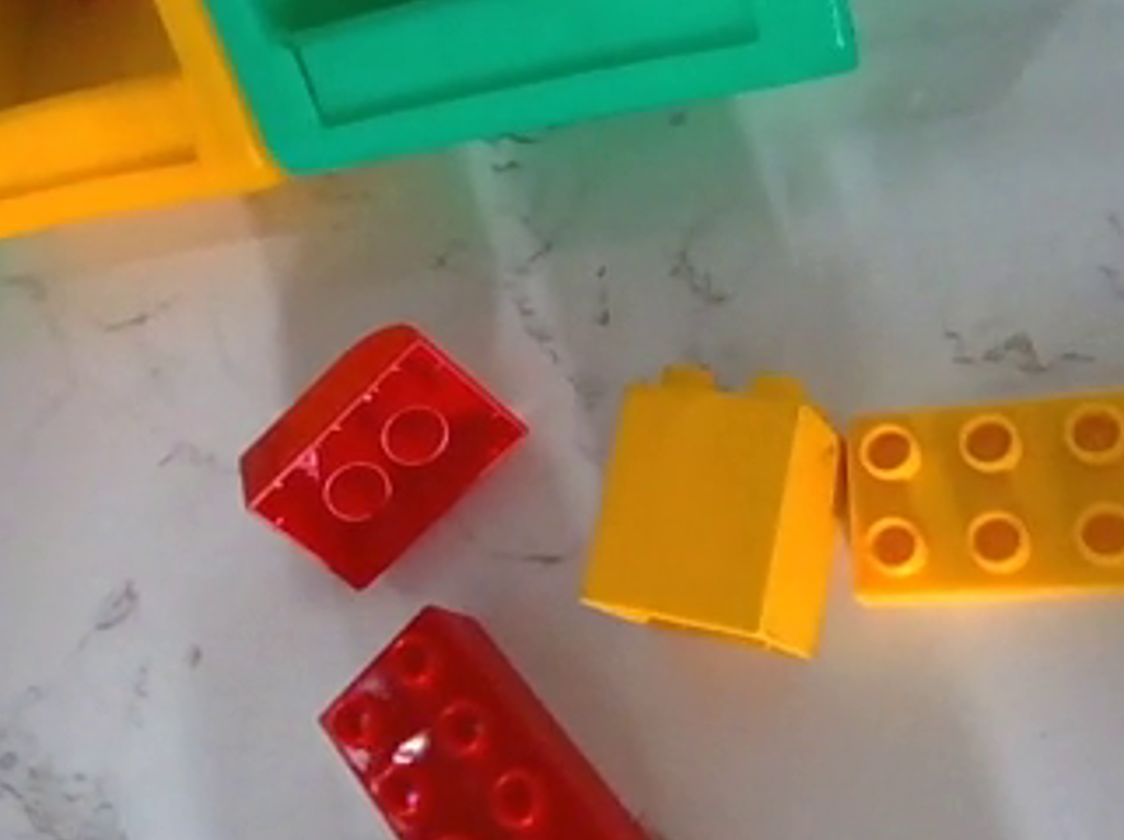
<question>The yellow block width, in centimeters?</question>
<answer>3.9 centimeters.</answer>
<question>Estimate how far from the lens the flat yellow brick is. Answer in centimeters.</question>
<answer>21.7 centimeters.</answer>
